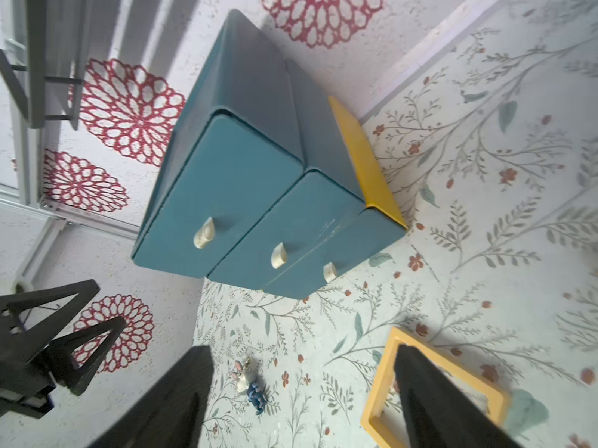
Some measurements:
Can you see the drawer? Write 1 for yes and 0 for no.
1
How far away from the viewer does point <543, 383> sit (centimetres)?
16.7 cm
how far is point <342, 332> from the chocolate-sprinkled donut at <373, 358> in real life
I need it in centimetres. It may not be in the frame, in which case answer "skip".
skip
